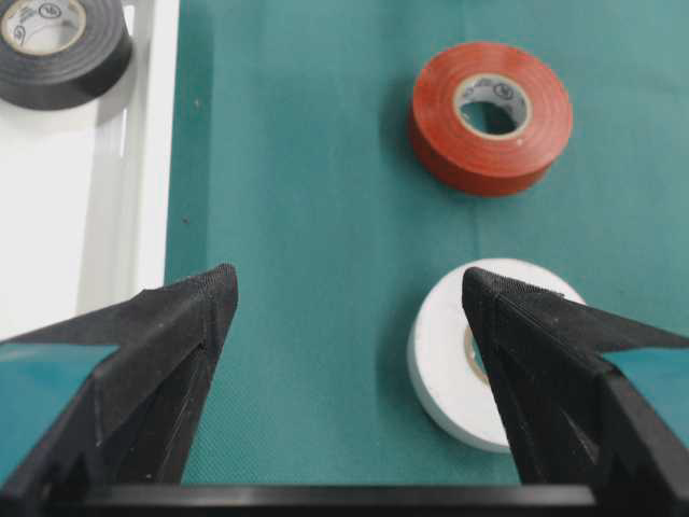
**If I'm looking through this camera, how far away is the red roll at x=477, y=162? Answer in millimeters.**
The image puts the red roll at x=477, y=162 at a depth of 302 mm.

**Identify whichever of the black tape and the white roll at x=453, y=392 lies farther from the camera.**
Of the black tape and the white roll at x=453, y=392, the one with the larger depth is the black tape.

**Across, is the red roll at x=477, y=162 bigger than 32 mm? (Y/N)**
Y

